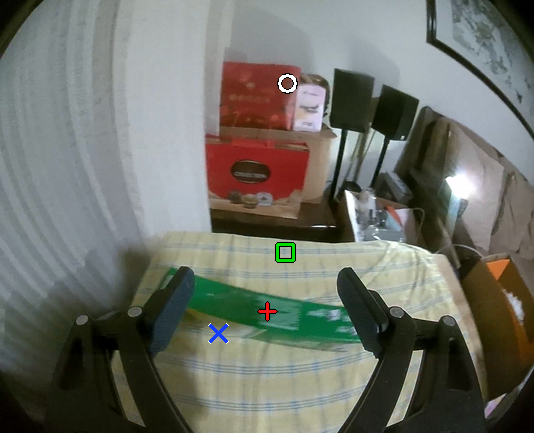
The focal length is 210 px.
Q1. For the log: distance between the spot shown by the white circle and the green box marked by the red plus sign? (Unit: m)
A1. 0.572

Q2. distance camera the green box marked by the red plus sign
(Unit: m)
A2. 0.190

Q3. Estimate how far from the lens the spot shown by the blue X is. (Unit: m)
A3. 0.215

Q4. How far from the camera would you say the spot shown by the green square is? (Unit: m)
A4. 0.328

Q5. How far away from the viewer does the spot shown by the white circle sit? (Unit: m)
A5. 0.502

